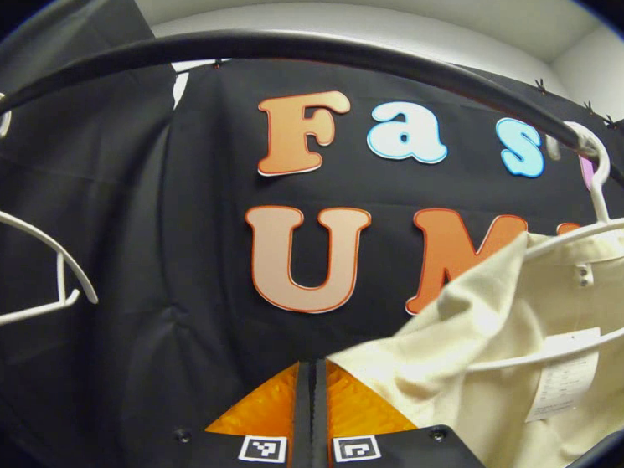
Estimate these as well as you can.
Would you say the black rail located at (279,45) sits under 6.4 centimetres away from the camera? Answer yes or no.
No

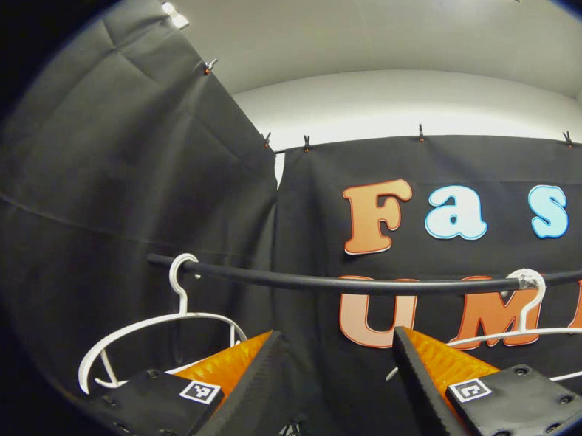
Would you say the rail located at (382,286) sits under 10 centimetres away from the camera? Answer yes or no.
No

